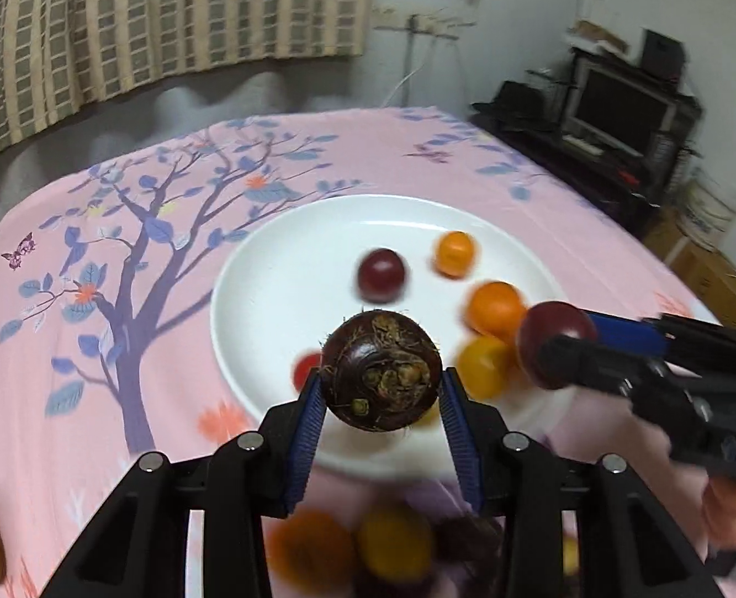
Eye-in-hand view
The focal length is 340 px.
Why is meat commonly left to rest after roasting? Resting allows the juices to redistribute, so that less is lost when the meat is carved.
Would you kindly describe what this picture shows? A black gripper with blue pads holds a dark, round item over a white plate of small, colourful, round items on a pink patterned tablecloth, while a second gripper holds another item at the right.
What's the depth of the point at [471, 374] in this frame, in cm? 18.5 cm
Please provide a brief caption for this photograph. Grippers handling produce above a table
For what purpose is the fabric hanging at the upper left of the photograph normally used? A curtain is normally used to cover a window and to block light or provide privacy.
